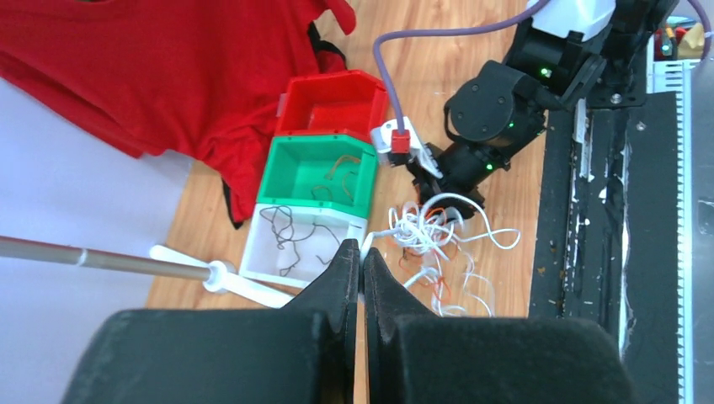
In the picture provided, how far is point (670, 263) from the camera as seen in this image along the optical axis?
428mm

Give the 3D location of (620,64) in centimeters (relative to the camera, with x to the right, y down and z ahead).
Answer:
(36.5, -20.1, 50.9)

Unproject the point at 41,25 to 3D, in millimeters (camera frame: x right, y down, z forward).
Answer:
(-420, -235, 470)

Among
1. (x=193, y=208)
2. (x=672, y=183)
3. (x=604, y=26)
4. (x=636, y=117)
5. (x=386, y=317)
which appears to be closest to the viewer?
(x=386, y=317)

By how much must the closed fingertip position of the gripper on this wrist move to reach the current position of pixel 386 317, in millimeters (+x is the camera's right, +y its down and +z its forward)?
(5, 4, -75)

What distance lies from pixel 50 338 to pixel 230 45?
56.9 cm

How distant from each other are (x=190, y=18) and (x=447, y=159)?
0.436 meters

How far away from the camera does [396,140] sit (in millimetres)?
353

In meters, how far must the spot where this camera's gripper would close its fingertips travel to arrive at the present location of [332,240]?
0.457

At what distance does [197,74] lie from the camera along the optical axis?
61.8 cm

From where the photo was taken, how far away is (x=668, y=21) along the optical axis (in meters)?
0.518

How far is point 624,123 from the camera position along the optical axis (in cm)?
49.5

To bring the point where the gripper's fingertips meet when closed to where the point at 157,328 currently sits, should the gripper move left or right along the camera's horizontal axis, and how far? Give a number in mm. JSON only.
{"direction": "left", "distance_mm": 18}

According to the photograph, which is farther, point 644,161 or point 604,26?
point 644,161

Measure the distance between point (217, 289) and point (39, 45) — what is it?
437mm

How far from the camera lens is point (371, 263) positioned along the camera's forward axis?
0.379 ft

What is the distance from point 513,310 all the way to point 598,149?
253 millimetres

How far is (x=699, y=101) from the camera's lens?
0.470 m

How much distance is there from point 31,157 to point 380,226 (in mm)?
548

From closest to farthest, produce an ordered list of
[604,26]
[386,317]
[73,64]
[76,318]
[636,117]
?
[386,317] → [604,26] → [636,117] → [73,64] → [76,318]

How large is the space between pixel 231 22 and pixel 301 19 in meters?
0.107

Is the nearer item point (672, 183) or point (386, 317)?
point (386, 317)

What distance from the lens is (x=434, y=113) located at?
61.5cm

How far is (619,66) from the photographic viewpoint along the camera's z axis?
0.511 m

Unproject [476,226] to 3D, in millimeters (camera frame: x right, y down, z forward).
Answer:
(165, 31, 532)

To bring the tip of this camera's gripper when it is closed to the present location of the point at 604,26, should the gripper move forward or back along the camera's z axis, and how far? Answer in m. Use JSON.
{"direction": "forward", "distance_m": 0.180}
